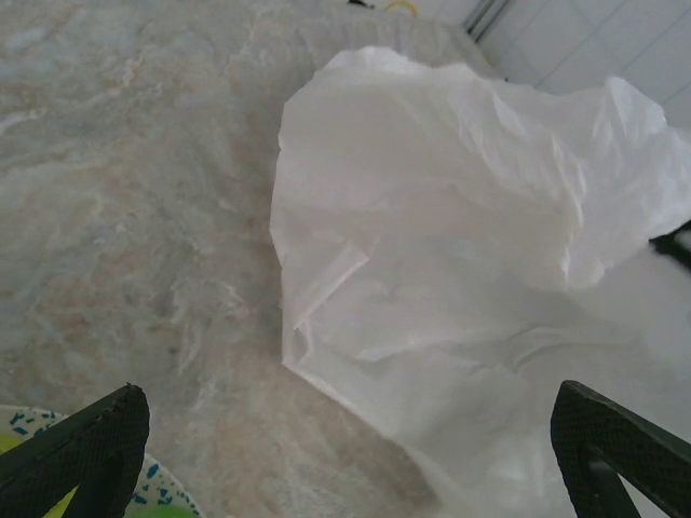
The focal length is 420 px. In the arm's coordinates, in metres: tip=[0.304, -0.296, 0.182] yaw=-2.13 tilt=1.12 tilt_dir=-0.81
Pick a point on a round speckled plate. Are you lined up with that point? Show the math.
Round speckled plate: at (165, 486)
Going straight down, the gripper lands at: (199, 481)
Offset right in the image ≈ -0.018 m
Offset up in the image ≈ -0.004 m
Image right, in the arm's axes = (cos(yaw), sin(yaw)) = (cos(-2.13), sin(-2.13)) = (-0.531, -0.848)
Image up, in the arm's axes = (-sin(yaw), cos(yaw)) = (0.848, -0.531)
Move = offset right × image right + offset up × image up = -0.018 × (-0.531, -0.848) + (-0.004) × (0.848, -0.531) = (0.006, 0.017) m
New position = tip + move = (0.304, -0.296) + (0.006, 0.017) = (0.310, -0.279) m
Length of the move = √(0.006² + 0.017²) = 0.018 m
Lined up (within 0.02 m)? 0.018 < 0.02, so yes
